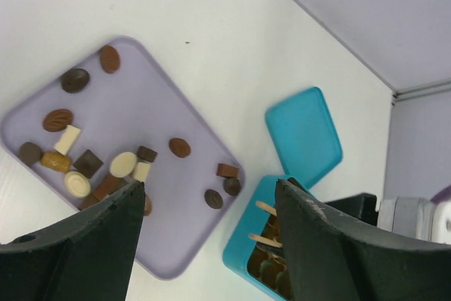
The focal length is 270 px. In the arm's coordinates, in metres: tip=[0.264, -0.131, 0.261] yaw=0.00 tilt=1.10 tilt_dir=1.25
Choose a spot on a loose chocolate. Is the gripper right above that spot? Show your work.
Loose chocolate: pixel (123, 163)
Going straight down, the gripper lands at: (111, 185)
Offset right in the image ≈ 0.011 m
Offset up in the image ≈ 0.029 m
Image right, in the arm's axes = (cos(yaw), sin(yaw)) = (cos(0.00), sin(0.00)) = (1.000, 0.000)
Image up, in the arm's axes = (-sin(yaw), cos(yaw)) = (0.000, 1.000)
Move = offset right * image right + offset up * image up = 0.011 * (1.000, 0.000) + 0.029 * (0.000, 1.000) = (0.011, 0.029) m
New position = tip + move = (0.264, -0.131) + (0.011, 0.029) = (0.275, -0.102) m
Length of the move = sqrt(0.011^2 + 0.029^2) = 0.031 m
Lined up (within 0.02 m)? 0.031 >= 0.02, so no
